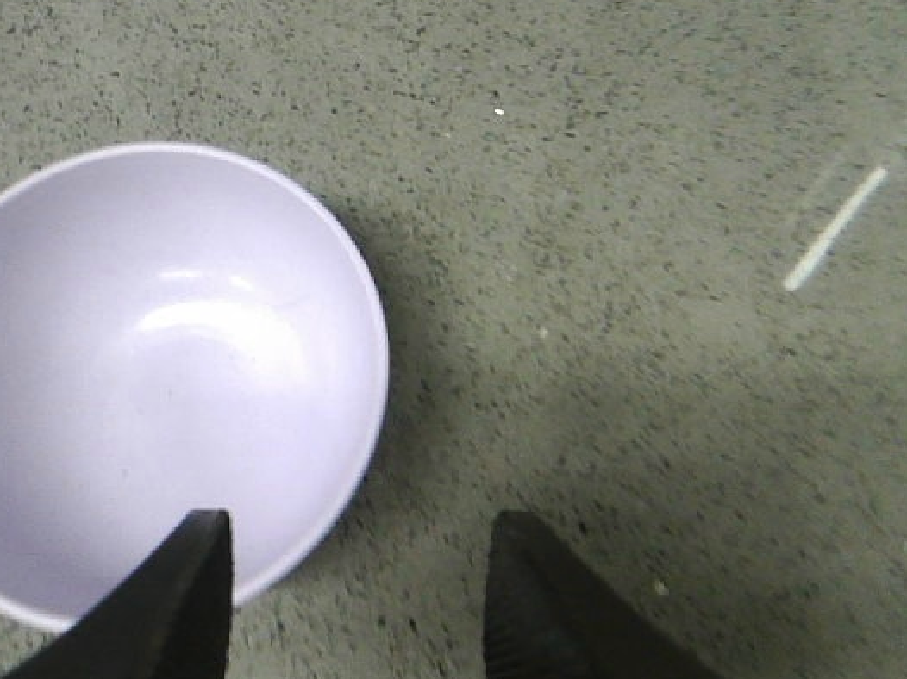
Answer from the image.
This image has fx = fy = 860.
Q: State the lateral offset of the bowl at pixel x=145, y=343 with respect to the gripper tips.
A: 70 millimeters to the left
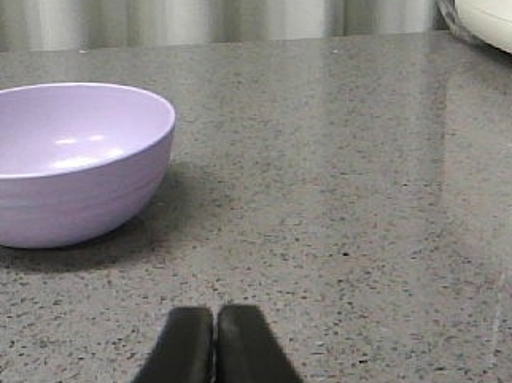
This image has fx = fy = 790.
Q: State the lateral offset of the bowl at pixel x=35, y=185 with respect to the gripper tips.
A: 76 millimeters to the left
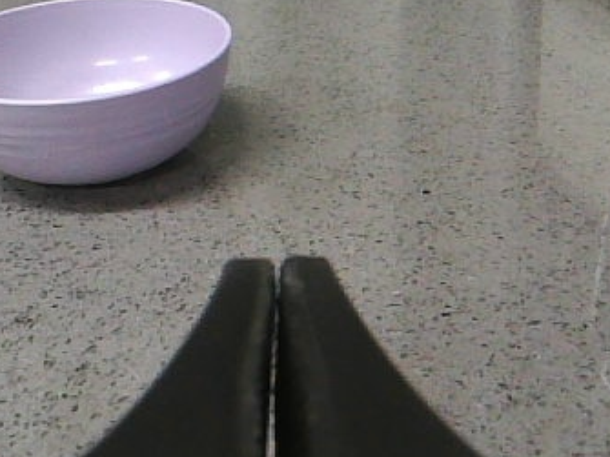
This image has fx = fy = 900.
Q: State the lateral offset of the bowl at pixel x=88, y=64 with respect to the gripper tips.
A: 93 millimeters to the left
